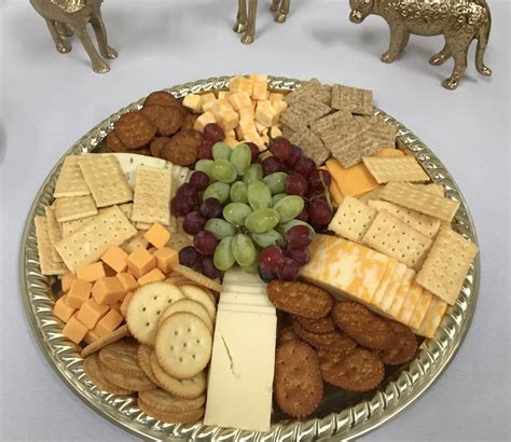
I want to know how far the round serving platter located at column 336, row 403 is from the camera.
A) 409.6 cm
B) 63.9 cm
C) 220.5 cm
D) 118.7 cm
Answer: B) 63.9 cm
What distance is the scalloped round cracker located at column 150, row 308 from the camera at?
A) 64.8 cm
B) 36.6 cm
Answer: A) 64.8 cm
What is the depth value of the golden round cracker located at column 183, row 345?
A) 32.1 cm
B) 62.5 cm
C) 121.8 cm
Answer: B) 62.5 cm
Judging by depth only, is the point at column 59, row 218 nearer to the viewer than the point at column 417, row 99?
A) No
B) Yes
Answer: B) Yes
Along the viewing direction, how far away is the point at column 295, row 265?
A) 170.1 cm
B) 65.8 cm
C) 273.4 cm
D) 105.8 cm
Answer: B) 65.8 cm
